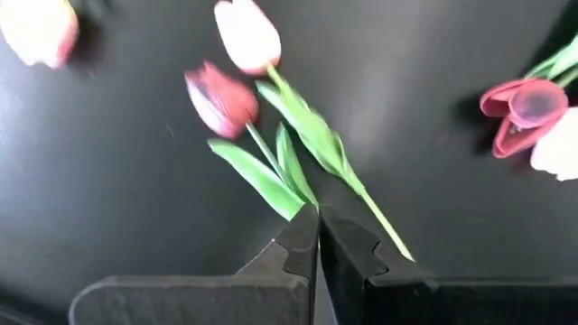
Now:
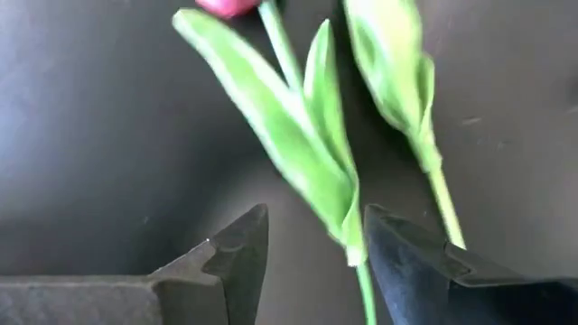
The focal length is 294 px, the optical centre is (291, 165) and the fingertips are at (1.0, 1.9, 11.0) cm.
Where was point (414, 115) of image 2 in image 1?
[337, 164]
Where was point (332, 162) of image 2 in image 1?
[301, 200]
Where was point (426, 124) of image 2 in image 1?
[346, 167]
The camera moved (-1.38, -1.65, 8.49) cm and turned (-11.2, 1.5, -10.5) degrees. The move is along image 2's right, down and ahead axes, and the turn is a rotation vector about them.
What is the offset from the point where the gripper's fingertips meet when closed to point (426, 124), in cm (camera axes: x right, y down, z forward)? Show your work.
Match in image 1: (346, 167)
Lens distortion: small
Corrected for the turn = (346, 167) rotated by (11.2, -1.5, 10.5) degrees = (343, 119)
Shift in x = 343 - 426 = -83 px
Pixels from centre = 343 - 291 = 52 px
Depth = (focal length * move right - pixels from centre * move ahead) / shift = (294 * (-1.38) - 52 * 8.49) / (-83) = (-405.72 - 441.48) / (-83) = -847.2 / (-83) = 10.2 cm
Right of the camera = (x - centre x) * depth / focal length = (426 - 291) * 10.2 / 294 = 4.7 cm
Down from the camera = (y - centre y) * depth / focal length = (124 - 165) * 10.2 / 294 = -1.4 cm
From the fingertips = (right, down, depth) - fingertips = (4.7, -1.4, 10.2) - (1.0, 1.9, 11.0) = (3.7, -3.3, -0.8) cm
Between the fingers? no
